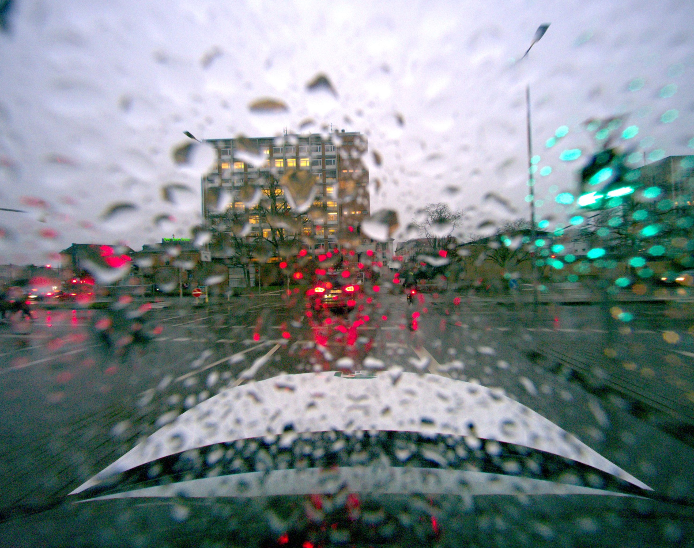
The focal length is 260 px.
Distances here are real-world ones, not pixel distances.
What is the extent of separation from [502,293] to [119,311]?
14295 millimetres

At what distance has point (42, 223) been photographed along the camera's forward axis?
14.5 metres

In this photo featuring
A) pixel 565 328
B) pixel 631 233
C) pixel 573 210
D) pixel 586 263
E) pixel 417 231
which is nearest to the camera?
pixel 573 210

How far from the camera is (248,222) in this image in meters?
67.3

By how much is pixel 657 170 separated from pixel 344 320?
8.86 metres

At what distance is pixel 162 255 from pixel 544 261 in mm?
93874

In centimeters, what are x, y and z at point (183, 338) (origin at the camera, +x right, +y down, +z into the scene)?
(-1092, 423, 1681)

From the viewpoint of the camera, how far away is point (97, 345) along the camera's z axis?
259 cm

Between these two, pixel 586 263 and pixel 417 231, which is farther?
pixel 417 231

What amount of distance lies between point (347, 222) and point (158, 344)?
54.9 metres

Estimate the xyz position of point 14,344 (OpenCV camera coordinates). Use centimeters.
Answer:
(-1568, 332, 1205)

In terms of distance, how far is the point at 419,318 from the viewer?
12037mm

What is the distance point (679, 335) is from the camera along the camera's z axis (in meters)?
5.51

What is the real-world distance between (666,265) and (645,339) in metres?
59.3

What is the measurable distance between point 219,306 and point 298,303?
10549 millimetres

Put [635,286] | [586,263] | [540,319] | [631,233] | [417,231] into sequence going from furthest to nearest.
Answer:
[417,231] → [586,263] → [631,233] → [635,286] → [540,319]

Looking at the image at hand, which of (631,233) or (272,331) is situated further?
(631,233)

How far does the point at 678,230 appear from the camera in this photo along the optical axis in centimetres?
2810

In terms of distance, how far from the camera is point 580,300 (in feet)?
38.4

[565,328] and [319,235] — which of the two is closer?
[565,328]

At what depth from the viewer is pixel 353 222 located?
6710 cm

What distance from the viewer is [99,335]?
2.63 meters

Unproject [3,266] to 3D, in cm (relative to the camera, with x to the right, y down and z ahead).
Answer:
(-6127, -97, 4565)
